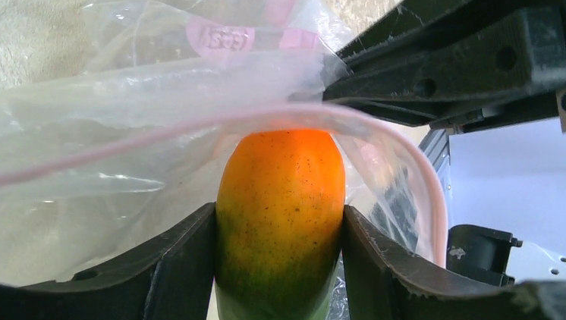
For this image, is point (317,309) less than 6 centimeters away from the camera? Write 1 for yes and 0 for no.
0
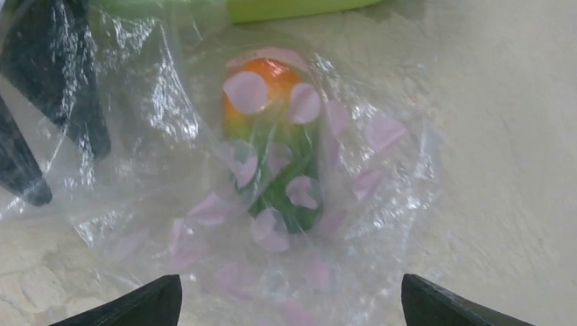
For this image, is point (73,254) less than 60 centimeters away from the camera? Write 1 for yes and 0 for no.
1
